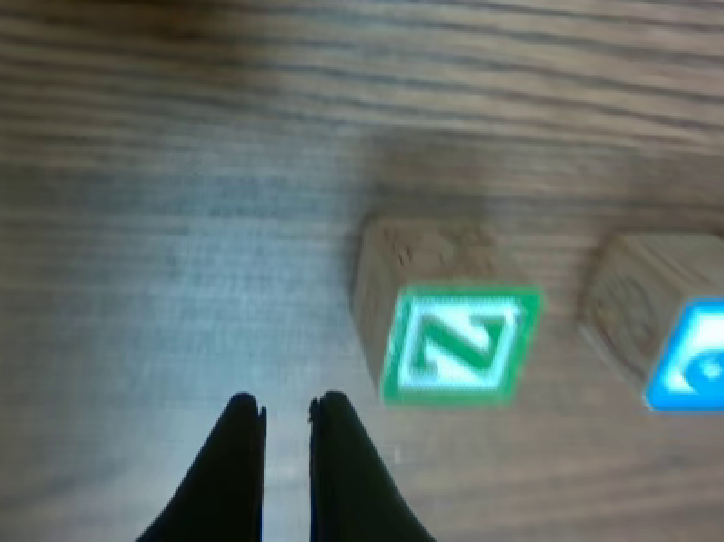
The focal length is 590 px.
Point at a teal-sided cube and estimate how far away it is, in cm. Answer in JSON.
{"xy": [446, 297], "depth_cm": 11.7}
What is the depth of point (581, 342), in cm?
16.4
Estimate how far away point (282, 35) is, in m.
0.119
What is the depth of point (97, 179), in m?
0.130
